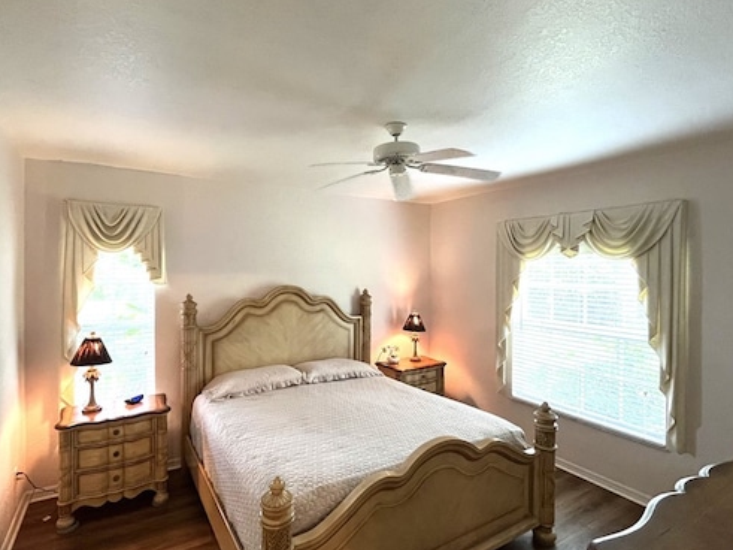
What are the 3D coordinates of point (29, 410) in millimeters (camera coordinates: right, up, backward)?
(-2451, -979, -2625)

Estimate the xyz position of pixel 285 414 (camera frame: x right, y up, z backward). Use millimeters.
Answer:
(-554, -938, -2562)

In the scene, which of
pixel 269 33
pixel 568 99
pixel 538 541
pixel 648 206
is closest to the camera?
pixel 269 33

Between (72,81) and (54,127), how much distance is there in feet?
2.43

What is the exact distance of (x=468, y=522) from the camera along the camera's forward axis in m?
2.17

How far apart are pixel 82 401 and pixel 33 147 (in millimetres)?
1850

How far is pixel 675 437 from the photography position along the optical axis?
2.80m

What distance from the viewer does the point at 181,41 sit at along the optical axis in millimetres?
1328

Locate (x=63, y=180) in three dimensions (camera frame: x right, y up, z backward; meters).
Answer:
(-2.28, 0.71, -2.72)

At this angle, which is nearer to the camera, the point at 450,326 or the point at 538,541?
the point at 538,541

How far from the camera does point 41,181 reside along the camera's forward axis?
265 cm

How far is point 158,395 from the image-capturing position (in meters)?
2.95

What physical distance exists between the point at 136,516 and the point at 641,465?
143 inches

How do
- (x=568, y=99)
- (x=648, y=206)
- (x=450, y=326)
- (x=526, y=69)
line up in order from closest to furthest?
(x=526, y=69) → (x=568, y=99) → (x=648, y=206) → (x=450, y=326)

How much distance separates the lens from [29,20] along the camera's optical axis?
1175mm

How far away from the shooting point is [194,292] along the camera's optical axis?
325 centimetres

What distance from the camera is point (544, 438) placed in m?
2.48

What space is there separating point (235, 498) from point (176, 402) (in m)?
1.54

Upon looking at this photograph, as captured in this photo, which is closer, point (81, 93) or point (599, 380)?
point (81, 93)

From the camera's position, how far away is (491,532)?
2.26m

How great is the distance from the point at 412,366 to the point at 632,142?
105 inches

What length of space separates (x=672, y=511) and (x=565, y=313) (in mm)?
2491
